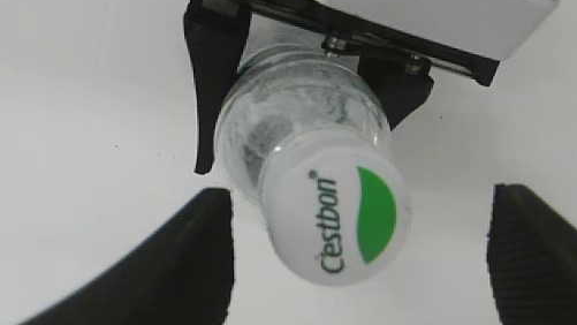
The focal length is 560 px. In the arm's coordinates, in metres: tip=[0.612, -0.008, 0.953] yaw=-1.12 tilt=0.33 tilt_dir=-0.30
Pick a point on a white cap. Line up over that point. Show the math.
White cap: at (336, 221)
Spot straight below the gripper: (366, 228)
Error right in the image ≈ -0.008 m
Error up in the image ≈ 0.006 m
Image right, in the arm's axes = (cos(yaw), sin(yaw)) = (cos(-1.12), sin(-1.12)) = (0.436, -0.900)
Image up, in the arm's axes = (-sin(yaw), cos(yaw)) = (0.900, 0.436)
Move = error right × image right + error up × image up = -0.008 × (0.436, -0.900) + 0.006 × (0.900, 0.436) = (0.002, 0.010) m
New position = tip + move = (0.612, -0.008) + (0.002, 0.010) = (0.614, 0.002) m
Distance to move = √(0.002² + 0.010²) = 0.010 m
Already lined up (within 0.02 m)? 0.010 < 0.02, so yes
